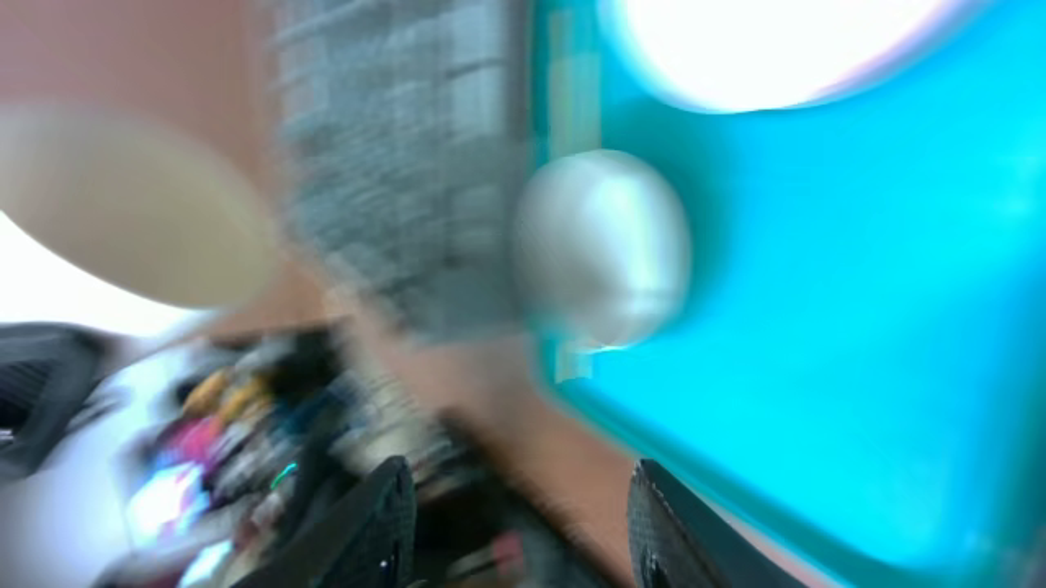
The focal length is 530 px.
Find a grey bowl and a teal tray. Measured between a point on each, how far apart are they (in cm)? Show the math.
Grey bowl: pixel (605, 245), depth ≈ 35.6 cm
Teal tray: pixel (850, 327), depth ≈ 24.6 cm
Difference in the image plane ≈ 10.8 cm
Depth difference = 35.6 - 24.6 = 11.0 cm
Distance = √(difference in the image plane² + depth difference²) = √(10.8² + 11.0²) = 15.4 cm
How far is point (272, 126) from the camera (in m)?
0.83
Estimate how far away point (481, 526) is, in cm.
50.9
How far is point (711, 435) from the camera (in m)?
0.32
